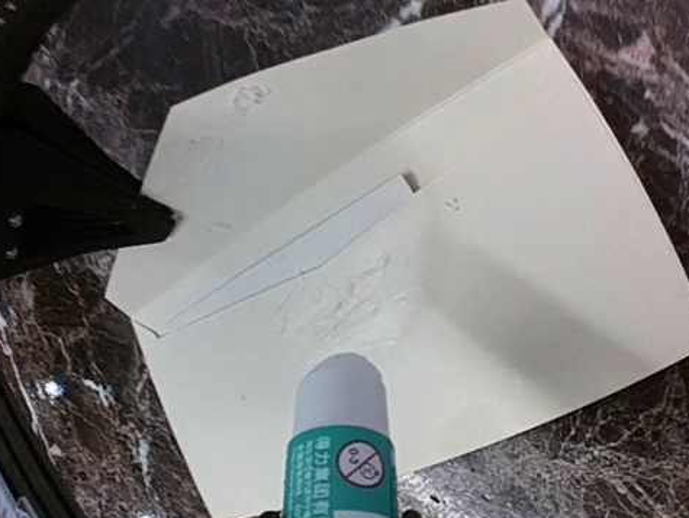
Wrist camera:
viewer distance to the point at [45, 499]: 274 millimeters
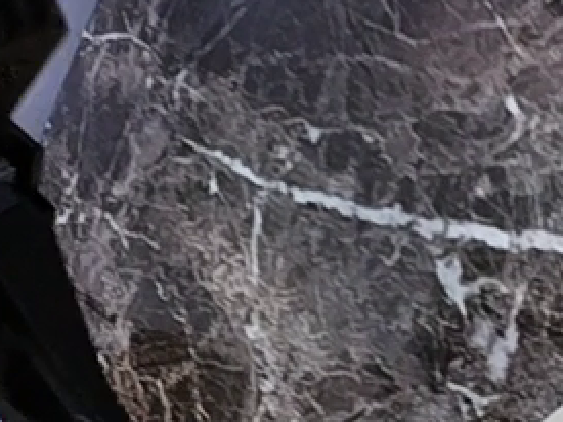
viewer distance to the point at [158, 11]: 443 millimeters
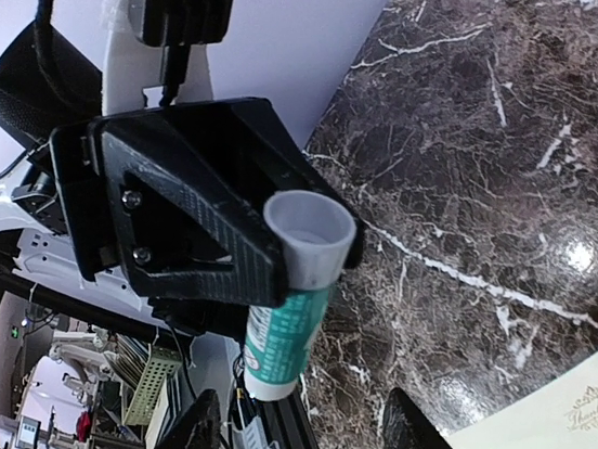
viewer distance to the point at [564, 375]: 154 millimeters
